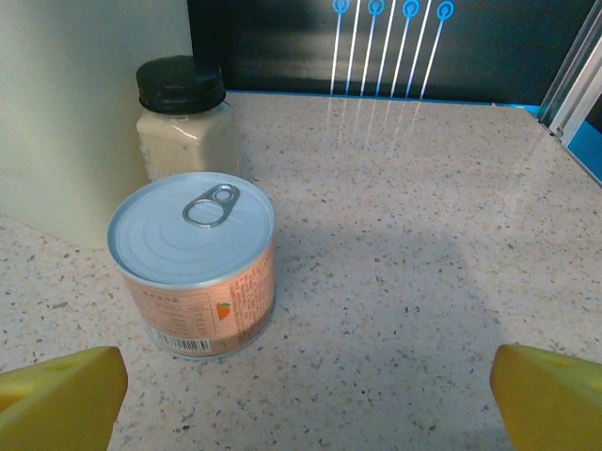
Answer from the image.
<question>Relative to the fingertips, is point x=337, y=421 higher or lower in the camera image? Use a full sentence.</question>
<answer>Point x=337, y=421 is lower in the camera image.</answer>
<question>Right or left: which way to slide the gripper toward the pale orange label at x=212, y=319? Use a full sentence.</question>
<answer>To bring the tool in line with the pale orange label at x=212, y=319, nudge it left.</answer>
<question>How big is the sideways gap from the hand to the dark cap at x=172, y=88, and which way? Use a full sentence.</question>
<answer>The lateral shift required before the jaws line up with the dark cap at x=172, y=88 is 6.3 centimetres left.</answer>
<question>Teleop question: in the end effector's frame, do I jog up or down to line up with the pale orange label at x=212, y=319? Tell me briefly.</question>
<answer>The gripper should go down.</answer>
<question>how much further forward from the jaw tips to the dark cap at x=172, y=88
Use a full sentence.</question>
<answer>The forward distance from the fingertips along the tool axis to the dark cap at x=172, y=88 is 11.4 centimetres.</answer>
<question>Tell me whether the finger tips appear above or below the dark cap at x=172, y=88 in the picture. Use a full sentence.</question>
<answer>The finger tips appear below the dark cap at x=172, y=88 in the picture.</answer>
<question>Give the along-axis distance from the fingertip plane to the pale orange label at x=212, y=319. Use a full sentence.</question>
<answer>The approach-axis offset between the TCP and the pale orange label at x=212, y=319 is 6.0 centimetres.</answer>
